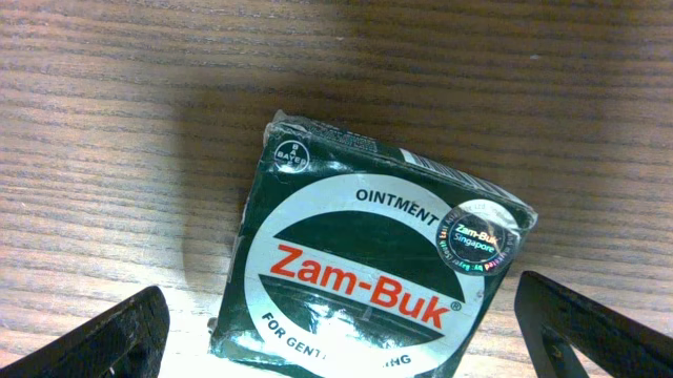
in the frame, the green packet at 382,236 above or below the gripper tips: Above.
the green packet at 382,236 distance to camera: 8 cm.
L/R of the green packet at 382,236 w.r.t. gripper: Right.
